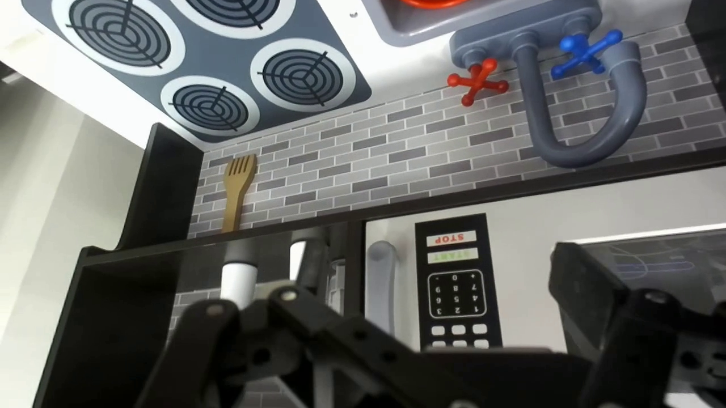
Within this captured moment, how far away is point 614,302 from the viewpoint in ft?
0.403

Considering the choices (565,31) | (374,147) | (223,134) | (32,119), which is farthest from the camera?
(32,119)

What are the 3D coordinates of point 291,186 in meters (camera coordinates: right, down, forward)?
(-0.087, -0.024, 0.514)

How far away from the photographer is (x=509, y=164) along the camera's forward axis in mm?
404

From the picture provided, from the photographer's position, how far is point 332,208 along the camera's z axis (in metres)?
0.474

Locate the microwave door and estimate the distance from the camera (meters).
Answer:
(527, 272), 0.247 meters

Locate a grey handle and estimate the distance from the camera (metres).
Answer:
(380, 284), 0.259 metres

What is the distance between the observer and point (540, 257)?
0.812 feet

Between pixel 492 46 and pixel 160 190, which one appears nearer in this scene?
pixel 492 46

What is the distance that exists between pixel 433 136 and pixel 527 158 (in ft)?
0.336

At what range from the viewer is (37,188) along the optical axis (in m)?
0.743

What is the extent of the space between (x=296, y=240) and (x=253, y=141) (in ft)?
0.884

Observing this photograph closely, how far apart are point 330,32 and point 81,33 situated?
9.93 inches

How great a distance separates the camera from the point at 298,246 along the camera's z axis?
349 mm

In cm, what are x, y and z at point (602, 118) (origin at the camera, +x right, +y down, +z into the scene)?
(22.0, -8.1, 38.3)

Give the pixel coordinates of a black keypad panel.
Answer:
[454, 277]

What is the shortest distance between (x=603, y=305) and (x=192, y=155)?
57.0 centimetres

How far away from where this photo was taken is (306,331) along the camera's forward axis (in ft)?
0.322

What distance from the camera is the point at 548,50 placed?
1.271ft

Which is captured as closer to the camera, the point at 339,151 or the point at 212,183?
the point at 339,151
